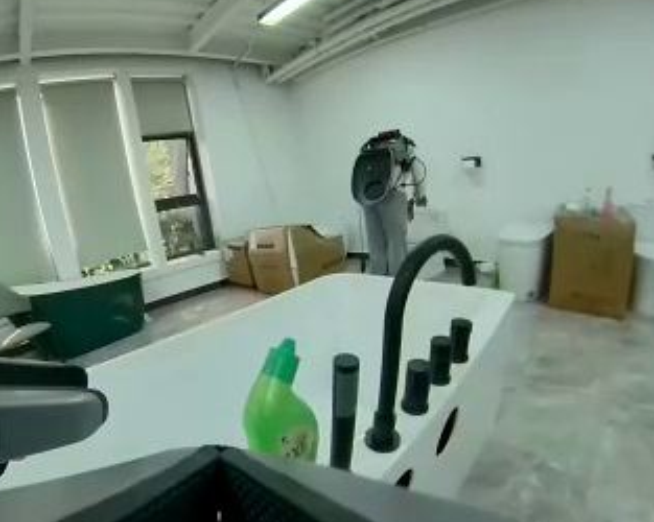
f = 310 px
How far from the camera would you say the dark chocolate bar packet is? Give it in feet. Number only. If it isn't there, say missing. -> missing
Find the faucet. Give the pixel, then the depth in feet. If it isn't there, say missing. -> 391,349, 1.3 ft
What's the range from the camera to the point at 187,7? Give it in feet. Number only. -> 7.8
